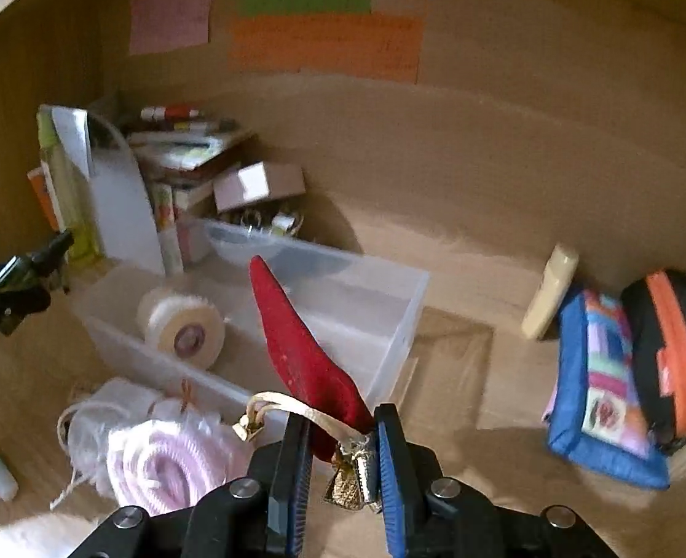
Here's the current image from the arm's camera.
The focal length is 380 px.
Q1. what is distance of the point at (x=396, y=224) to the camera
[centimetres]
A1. about 41.0 cm

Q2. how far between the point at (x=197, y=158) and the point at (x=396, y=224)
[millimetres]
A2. about 221 mm

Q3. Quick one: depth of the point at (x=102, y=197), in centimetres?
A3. about 38.9 cm

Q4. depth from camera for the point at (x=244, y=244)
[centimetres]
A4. about 36.2 cm

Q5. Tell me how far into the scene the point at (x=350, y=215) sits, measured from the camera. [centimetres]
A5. about 42.6 cm

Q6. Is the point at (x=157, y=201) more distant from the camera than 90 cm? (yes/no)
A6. no

